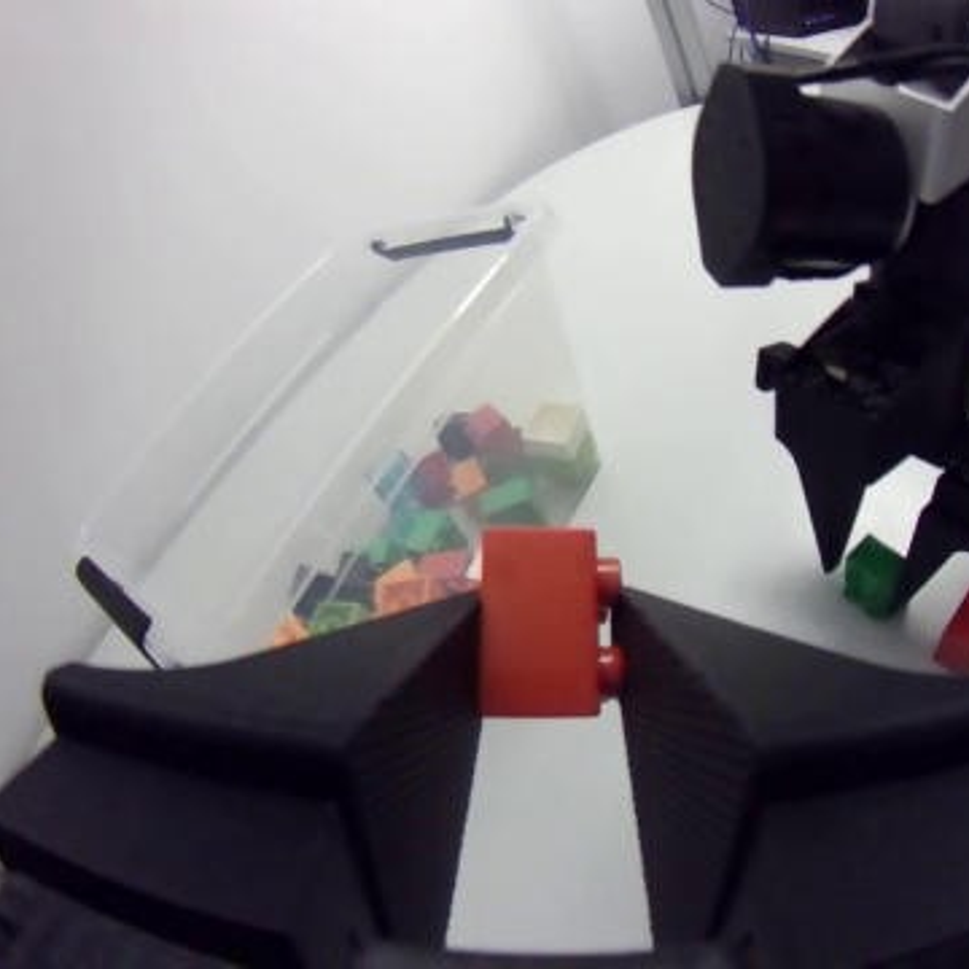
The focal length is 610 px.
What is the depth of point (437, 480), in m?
0.27
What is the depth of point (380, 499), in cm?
23.4
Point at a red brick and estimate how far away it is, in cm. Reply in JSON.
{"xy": [539, 625], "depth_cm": 10.3}
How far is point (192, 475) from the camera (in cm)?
31.3
